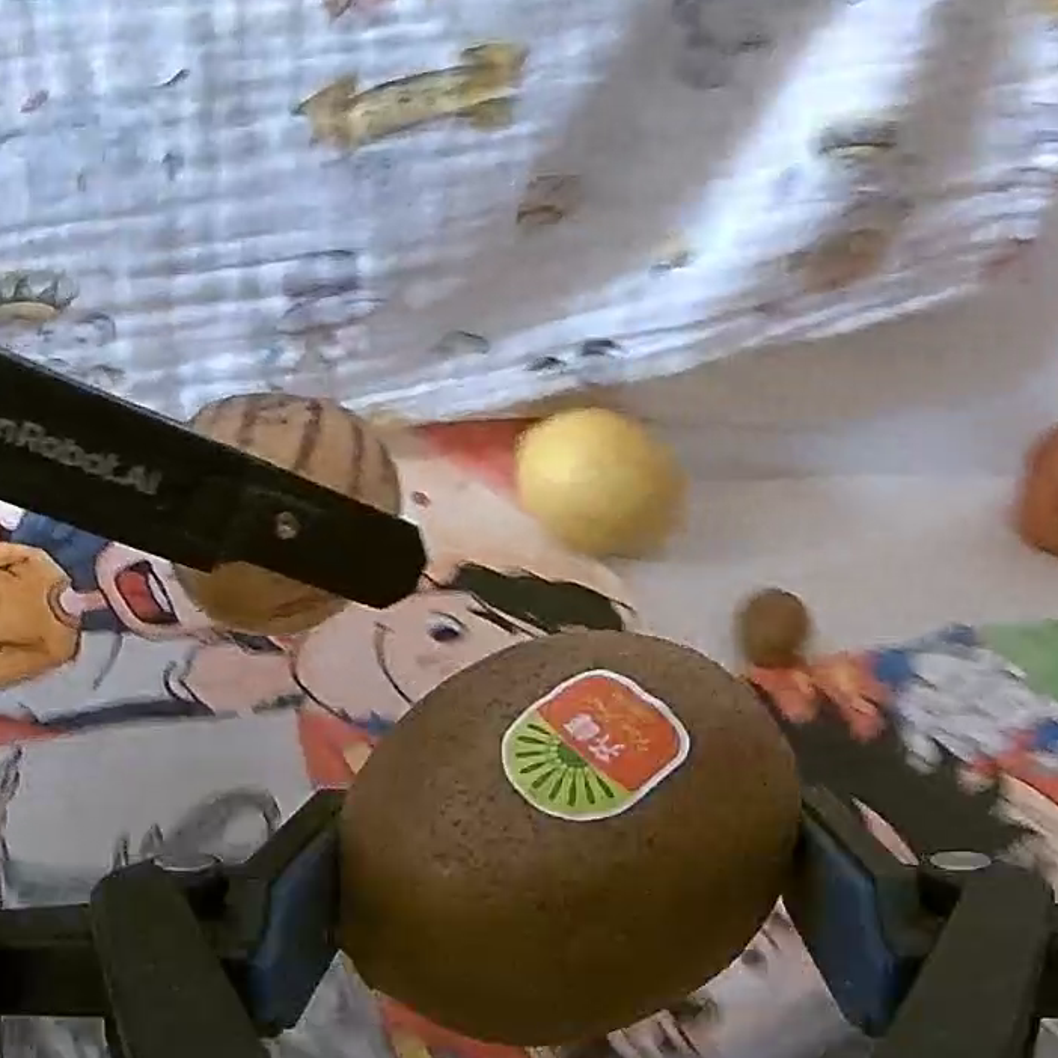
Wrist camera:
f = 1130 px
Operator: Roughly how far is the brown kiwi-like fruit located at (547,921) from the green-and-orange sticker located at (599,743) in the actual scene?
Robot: ~0.020 metres
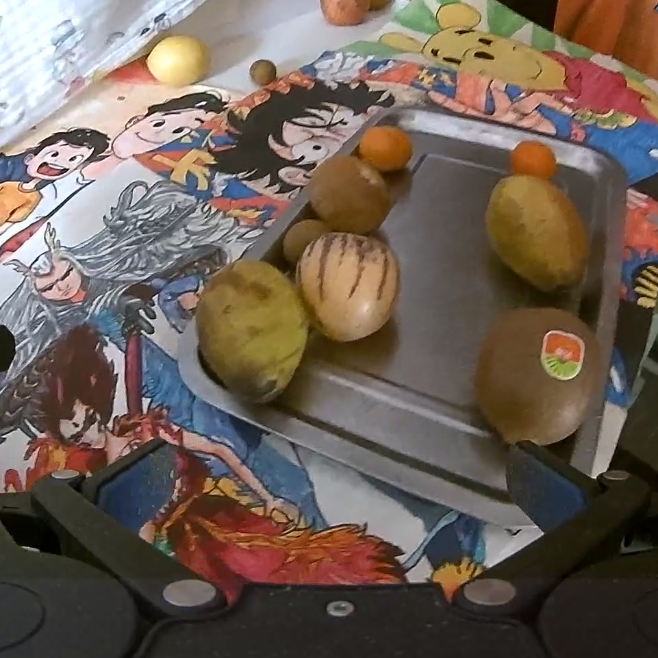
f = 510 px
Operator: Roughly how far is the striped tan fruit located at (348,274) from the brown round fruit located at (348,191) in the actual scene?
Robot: ~0.077 metres
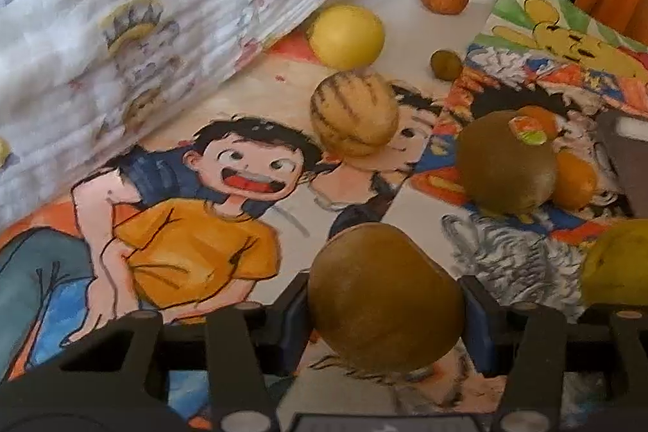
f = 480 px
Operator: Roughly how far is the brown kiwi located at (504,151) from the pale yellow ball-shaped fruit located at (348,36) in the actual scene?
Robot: ~0.171 metres
